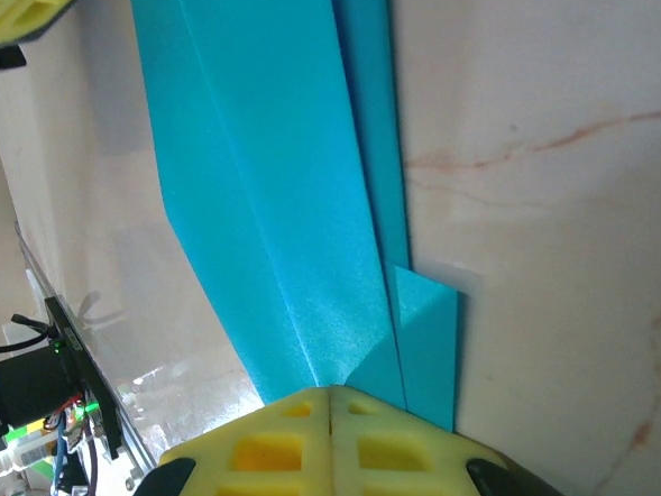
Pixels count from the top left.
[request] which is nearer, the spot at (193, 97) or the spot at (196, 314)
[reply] The spot at (193, 97) is the nearer one.
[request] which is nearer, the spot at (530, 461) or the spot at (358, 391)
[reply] The spot at (530, 461) is the nearer one.
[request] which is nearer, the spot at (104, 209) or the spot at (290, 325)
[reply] The spot at (290, 325) is the nearer one.
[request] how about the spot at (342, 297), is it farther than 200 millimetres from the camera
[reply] no
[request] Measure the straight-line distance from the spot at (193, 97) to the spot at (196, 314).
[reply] Estimated: 74 millimetres.
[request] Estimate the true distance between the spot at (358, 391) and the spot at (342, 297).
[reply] About 20 millimetres.
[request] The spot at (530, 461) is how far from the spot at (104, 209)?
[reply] It's about 206 millimetres.
